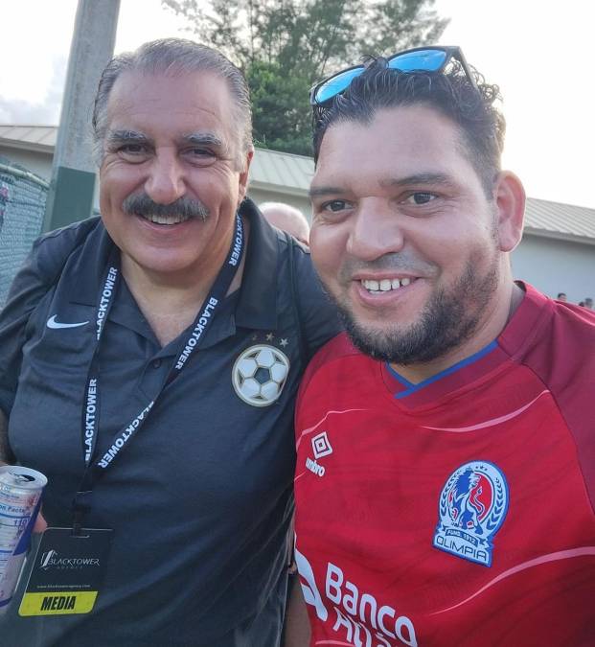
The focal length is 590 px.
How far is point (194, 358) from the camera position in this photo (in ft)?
6.84

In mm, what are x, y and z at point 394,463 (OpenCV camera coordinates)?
(258, 373, 1570)

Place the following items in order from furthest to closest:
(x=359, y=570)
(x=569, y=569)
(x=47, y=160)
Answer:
(x=47, y=160) → (x=359, y=570) → (x=569, y=569)

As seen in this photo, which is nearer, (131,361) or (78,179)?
(131,361)

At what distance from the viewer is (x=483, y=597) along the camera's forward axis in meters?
1.33

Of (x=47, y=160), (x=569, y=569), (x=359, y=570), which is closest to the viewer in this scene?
(x=569, y=569)

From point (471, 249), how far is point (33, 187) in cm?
509

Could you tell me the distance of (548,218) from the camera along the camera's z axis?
18.4 m

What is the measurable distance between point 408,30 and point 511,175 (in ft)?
92.5

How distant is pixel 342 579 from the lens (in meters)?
1.60

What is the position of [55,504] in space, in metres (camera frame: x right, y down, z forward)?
(-0.88, 0.66, 2.14)

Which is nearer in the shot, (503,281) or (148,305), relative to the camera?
(503,281)

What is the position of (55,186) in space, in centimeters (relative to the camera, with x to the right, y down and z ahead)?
(-166, -94, 404)

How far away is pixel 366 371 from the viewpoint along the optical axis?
184 centimetres

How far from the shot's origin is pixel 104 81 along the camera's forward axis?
2.23m

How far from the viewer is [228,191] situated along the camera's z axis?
2.15 m

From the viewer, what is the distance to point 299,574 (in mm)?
1812

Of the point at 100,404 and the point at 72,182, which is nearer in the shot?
the point at 100,404

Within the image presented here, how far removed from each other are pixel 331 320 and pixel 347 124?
773 millimetres

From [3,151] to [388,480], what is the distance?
17113 mm

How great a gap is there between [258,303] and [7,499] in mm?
1012

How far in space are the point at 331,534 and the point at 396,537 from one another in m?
0.22

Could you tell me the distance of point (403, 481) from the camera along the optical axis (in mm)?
1529
